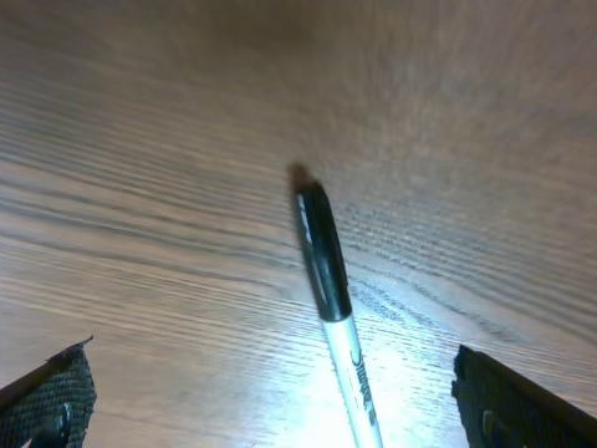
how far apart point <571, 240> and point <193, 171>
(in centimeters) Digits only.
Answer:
15.3
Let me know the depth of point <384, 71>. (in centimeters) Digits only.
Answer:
14.4
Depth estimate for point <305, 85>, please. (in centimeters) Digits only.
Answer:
14.3
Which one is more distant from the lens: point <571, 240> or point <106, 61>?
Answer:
point <571, 240>
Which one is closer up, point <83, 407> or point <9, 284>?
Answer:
point <83, 407>
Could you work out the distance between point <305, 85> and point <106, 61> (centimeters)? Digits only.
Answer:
7.0
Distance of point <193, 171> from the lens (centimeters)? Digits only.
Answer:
14.8
